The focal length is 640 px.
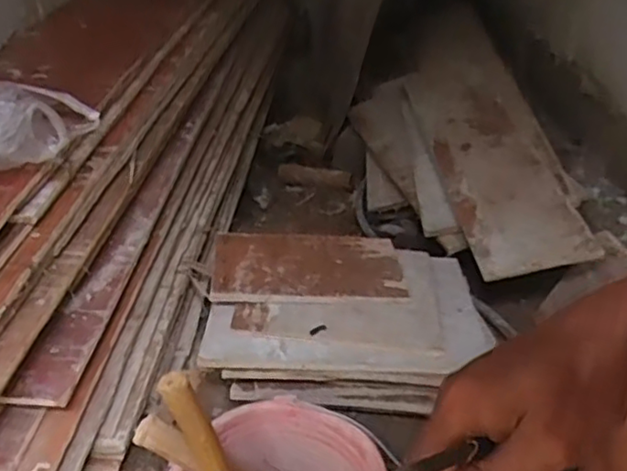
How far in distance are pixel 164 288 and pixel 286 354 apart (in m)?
0.350

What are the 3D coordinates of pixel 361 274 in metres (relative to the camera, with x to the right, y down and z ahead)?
(0.081, 0.066, 1.086)

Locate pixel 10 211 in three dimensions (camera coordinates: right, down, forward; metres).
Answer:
(-0.402, -0.032, 0.847)

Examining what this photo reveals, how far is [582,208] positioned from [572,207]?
0.278ft

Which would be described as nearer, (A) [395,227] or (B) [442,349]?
(B) [442,349]

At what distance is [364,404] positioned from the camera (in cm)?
100.0

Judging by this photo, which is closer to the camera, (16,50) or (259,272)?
(259,272)

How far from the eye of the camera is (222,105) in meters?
1.729

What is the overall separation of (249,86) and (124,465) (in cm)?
130.0

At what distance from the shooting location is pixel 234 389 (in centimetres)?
98.9

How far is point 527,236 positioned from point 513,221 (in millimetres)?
72

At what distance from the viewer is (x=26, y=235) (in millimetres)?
891

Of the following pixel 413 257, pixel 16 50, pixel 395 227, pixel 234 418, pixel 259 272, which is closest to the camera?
pixel 234 418

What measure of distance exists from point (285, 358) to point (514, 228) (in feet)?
1.841

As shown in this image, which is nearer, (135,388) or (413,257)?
(135,388)

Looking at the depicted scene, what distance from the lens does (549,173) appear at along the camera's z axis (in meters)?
1.348

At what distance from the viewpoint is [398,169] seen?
1.672 m

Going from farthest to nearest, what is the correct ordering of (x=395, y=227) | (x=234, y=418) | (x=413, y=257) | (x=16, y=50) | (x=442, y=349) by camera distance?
(x=395, y=227) → (x=16, y=50) → (x=413, y=257) → (x=442, y=349) → (x=234, y=418)

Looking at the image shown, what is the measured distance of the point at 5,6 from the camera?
142.8cm

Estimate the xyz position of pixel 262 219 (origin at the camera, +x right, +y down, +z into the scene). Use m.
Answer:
(-0.146, -0.045, 1.812)

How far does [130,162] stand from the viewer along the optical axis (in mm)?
1173

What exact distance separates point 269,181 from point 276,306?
99.7 cm

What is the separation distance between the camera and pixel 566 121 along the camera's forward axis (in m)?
1.493
